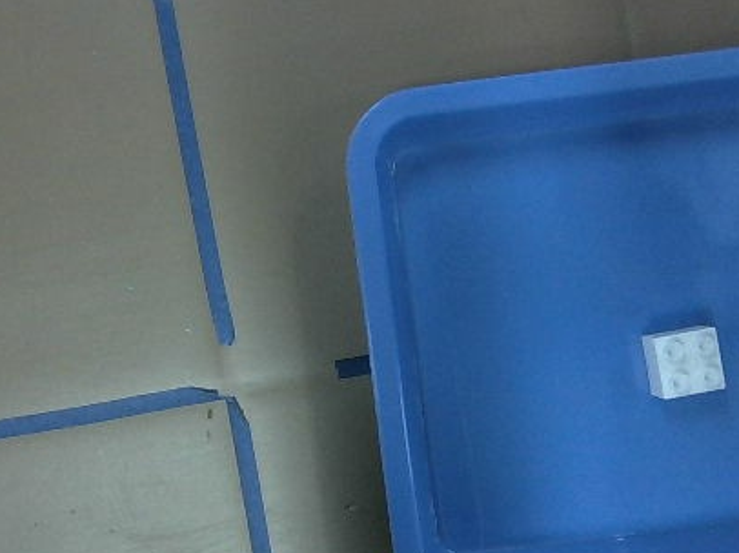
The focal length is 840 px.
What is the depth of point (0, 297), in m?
0.45
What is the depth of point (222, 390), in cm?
45.1
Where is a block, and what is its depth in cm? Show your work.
Pixel: (681, 357)
Edge pixels: (648, 369), (720, 356)
Span in pixels = √((720 − 648)² + (369 − 356)²) = 73 px
Actual span ≈ 3.6 cm
Depth = focal length × actual span ÷ span in pixels = 840 × 3.6 ÷ 73 = 41.4 cm
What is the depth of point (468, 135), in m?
0.44
